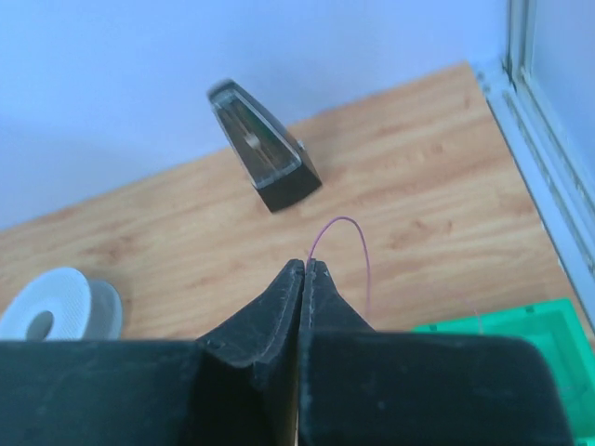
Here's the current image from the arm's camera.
Input: For this image, determine the depth of the point at x=115, y=297.
[1] 67.2 centimetres [2] 114.3 centimetres
Output: [1]
Input: Judging by depth only, is the point at x=456, y=109 nearer to the viewer than the point at x=292, y=128?
[1] Yes [2] No
Output: [1]
Input: By what amount is the point at x=134, y=197 deeper than the point at x=299, y=74?
[1] 9.8 centimetres [2] 16.7 centimetres
Output: [2]
Input: What's the depth of the point at x=440, y=147 in this frame?
[1] 14.6 centimetres [2] 111.6 centimetres [3] 56.6 centimetres [4] 28.7 centimetres
Output: [3]
Input: What's the camera's distance to the point at x=416, y=230?
[1] 52.1 centimetres [2] 25.0 centimetres
Output: [1]
Input: Work out how far the point at x=115, y=297 is from the point at x=134, y=197.
[1] 5.5 centimetres [2] 10.8 centimetres [3] 21.2 centimetres [4] 2.8 centimetres
Output: [3]
